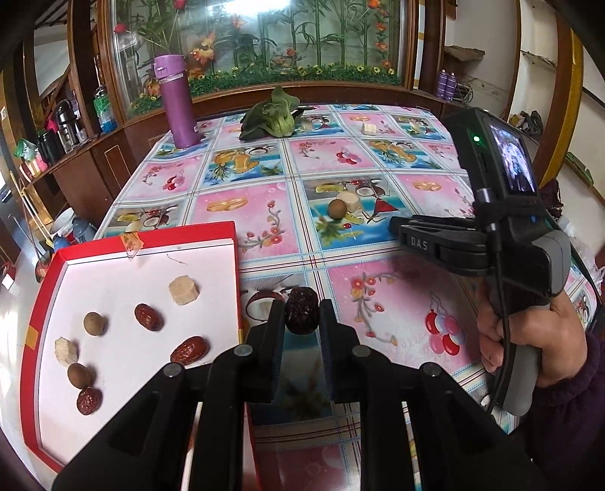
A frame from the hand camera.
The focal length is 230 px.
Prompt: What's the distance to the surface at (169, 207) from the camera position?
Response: approx. 0.285 meters

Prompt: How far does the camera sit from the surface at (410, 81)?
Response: approx. 1.087 meters

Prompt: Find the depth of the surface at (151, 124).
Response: approx. 0.976 meters

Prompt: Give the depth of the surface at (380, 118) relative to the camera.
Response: approx. 0.502 meters

